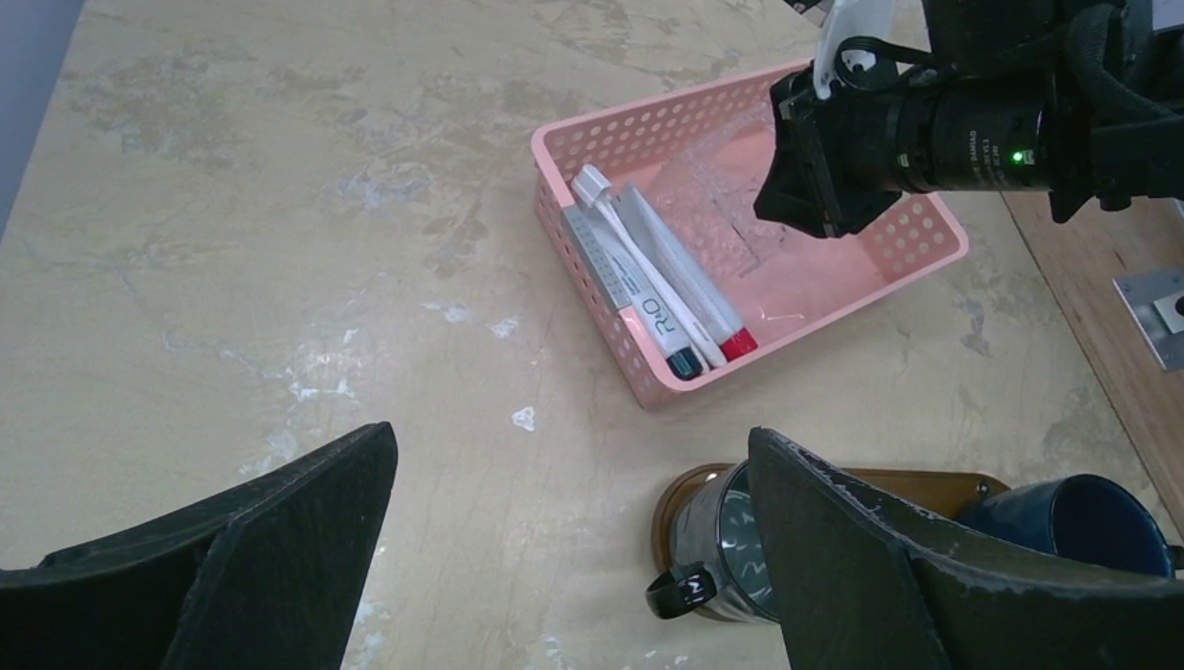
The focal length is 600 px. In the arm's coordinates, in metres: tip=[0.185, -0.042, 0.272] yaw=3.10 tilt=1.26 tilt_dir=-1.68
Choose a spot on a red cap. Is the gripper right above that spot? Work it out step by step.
Red cap: pixel (737, 338)
Spot straight below the gripper: (496, 538)
Error right in the picture ≈ 0.168 m
Error up in the picture ≈ 0.146 m
Picture right, in the arm's axes = (cos(yaw), sin(yaw)) = (cos(3.10), sin(3.10)) = (-0.999, 0.042)
Picture up, in the arm's axes = (-sin(yaw), cos(yaw)) = (-0.042, -0.999)
Move = error right × picture right + error up × picture up = 0.168 × (-0.999, 0.042) + 0.146 × (-0.042, -0.999) = (-0.174, -0.139) m
Target = tip + move = (0.185, -0.042) + (-0.174, -0.139) = (0.011, -0.181) m
Length of the move = √((-0.174)² + (-0.139)²) = 0.223 m
Lined up (within 0.02 m)? 0.223 ≥ 0.02, so no
